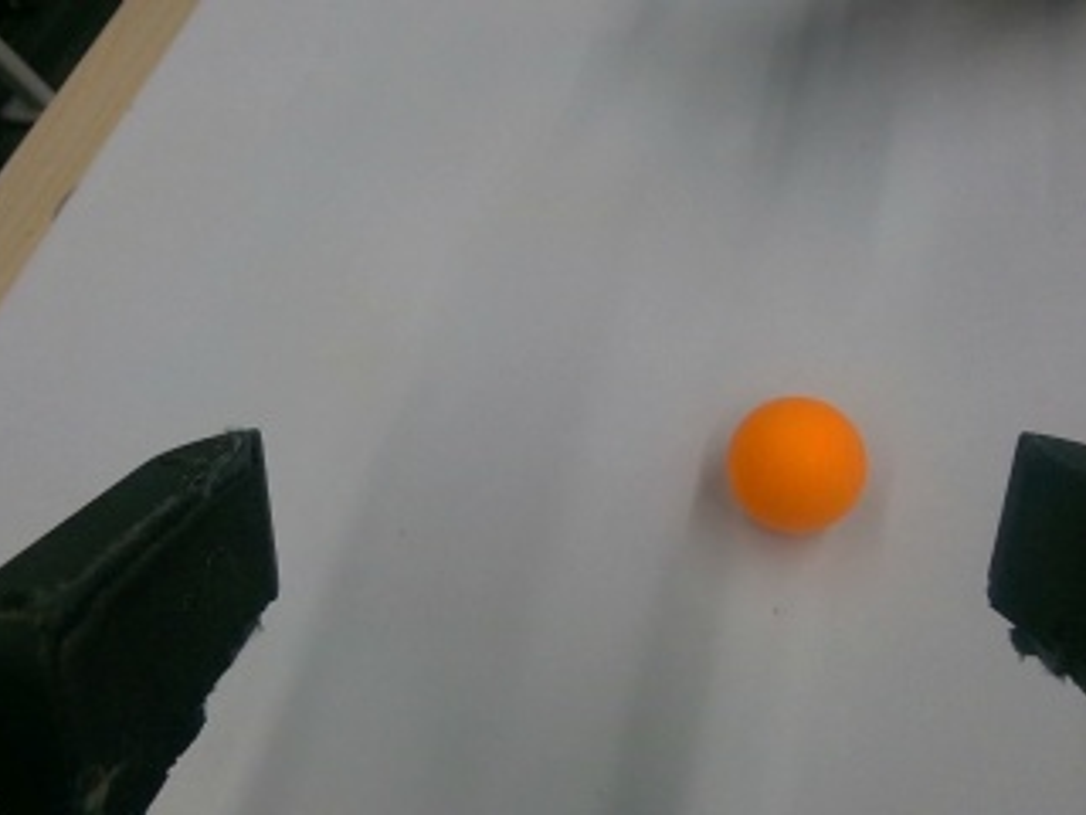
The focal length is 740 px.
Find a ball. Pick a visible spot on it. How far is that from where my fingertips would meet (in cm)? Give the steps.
Where the fingertips would meet: pixel (629, 456), depth ≈ 11.4 cm
Ball: pixel (795, 463), depth ≈ 20.6 cm
Ahead = object depth − fingertip depth = 20.6 − 11.4 = 9.2 cm
Right of the fingertips ≈ 5.4 cm
Down from the fingertips ≈ 0.8 cm
Straight-line distance = √(ahead² + right² + down²) = √(9.2² + 5.4² + 0.8²) = 10.7 cm
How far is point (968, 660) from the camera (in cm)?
21.0
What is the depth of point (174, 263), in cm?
34.8
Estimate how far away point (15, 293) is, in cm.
35.9
